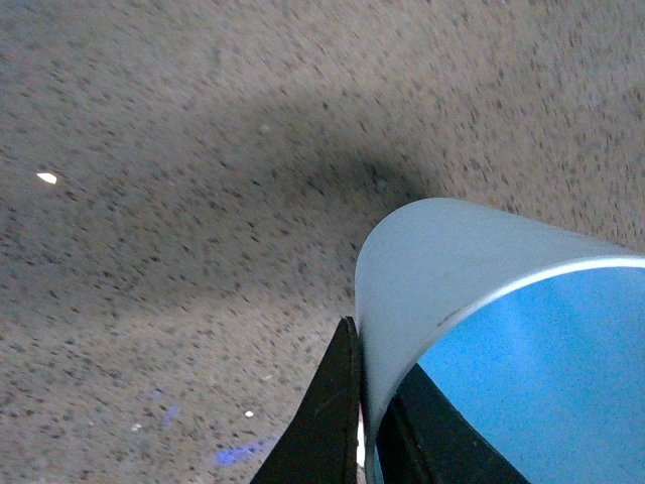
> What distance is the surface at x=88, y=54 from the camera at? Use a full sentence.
Looking through the camera, the surface at x=88, y=54 is about 0.148 m away.
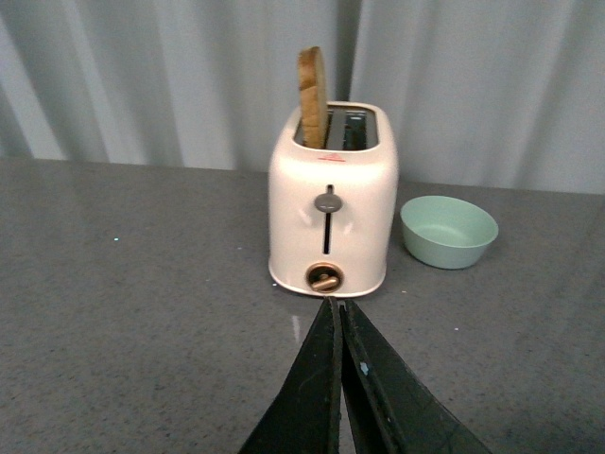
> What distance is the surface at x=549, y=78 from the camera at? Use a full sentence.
Looking through the camera, the surface at x=549, y=78 is about 0.561 m away.
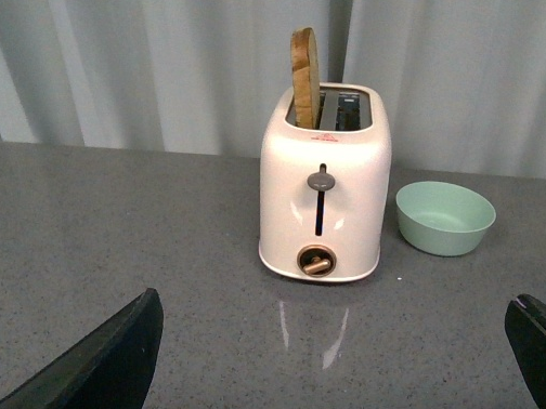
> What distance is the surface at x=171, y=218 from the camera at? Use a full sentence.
Looking through the camera, the surface at x=171, y=218 is about 0.582 m away.
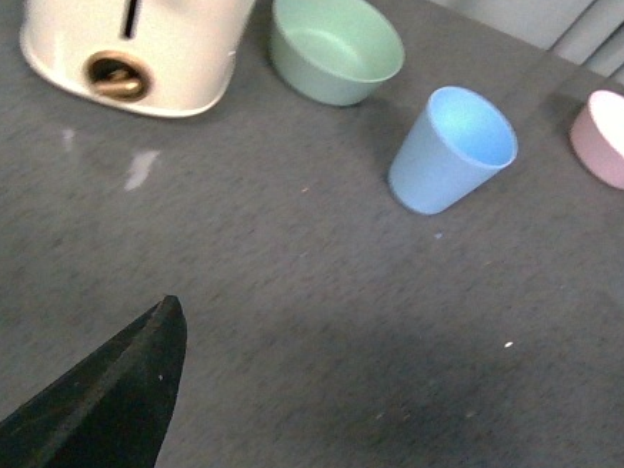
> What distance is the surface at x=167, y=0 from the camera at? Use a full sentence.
Looking through the camera, the surface at x=167, y=0 is about 0.298 m away.
